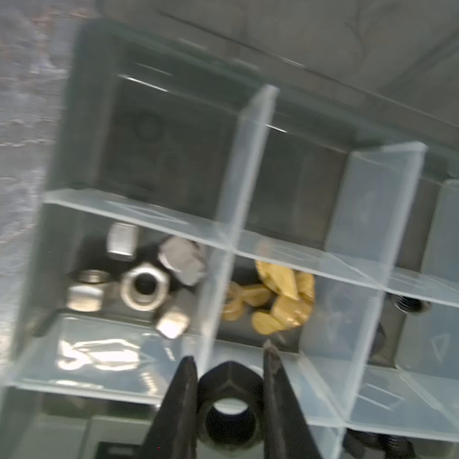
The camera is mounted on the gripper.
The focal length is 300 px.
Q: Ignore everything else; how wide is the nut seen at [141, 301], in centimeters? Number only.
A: 2.5
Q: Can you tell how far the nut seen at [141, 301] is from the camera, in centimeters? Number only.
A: 16.4
